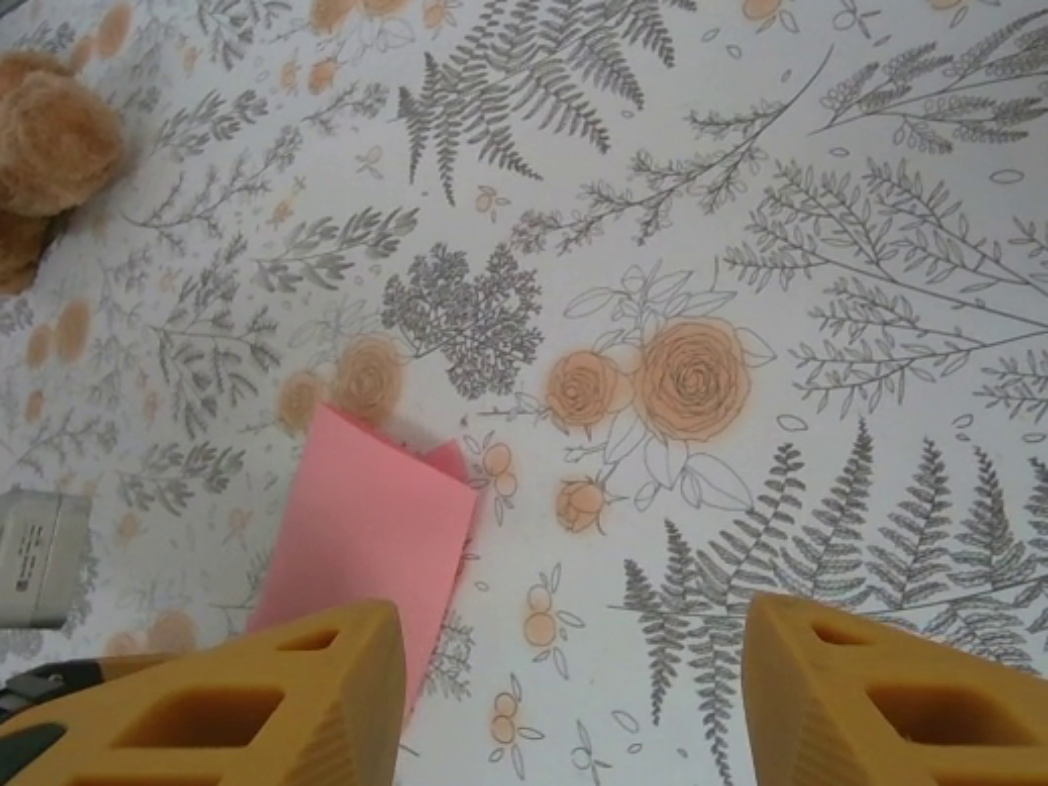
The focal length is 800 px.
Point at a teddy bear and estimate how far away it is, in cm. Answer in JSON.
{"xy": [23, 142], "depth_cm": 41.6}
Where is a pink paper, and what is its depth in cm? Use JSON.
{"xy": [376, 516], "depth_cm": 30.4}
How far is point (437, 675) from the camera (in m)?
0.289
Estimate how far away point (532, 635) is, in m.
0.271
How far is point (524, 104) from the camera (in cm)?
31.6
